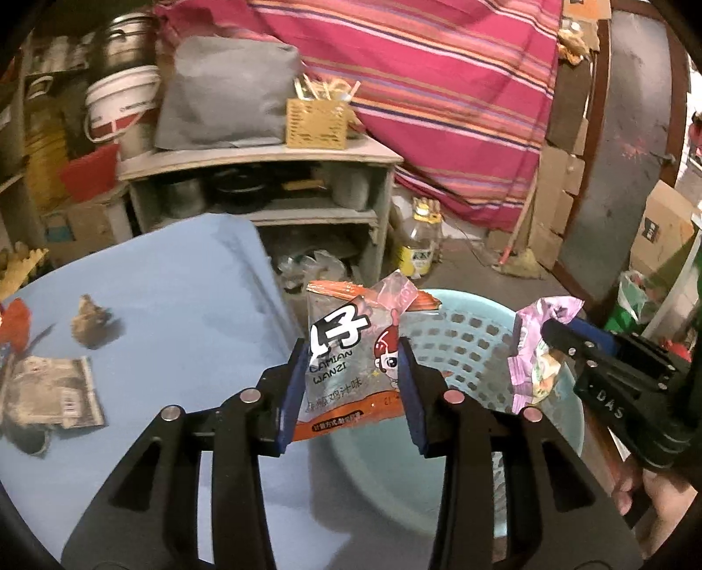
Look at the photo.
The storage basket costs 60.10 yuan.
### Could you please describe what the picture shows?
A black gripper holds a plastic packet near a light blue perforated basket, beside a blue-covered table in a cluttered room with shelves and a striped pink cloth, while a second gripper holds a pink packet at the right.

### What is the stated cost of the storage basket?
60.10 yuan

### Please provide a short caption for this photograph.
Gripper handling packets in a cluttered room

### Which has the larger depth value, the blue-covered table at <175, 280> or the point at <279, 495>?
the blue-covered table at <175, 280>

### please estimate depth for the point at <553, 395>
21.0 cm

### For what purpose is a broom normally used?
Sweeping floors

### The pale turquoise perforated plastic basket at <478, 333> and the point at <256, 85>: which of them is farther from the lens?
the point at <256, 85>

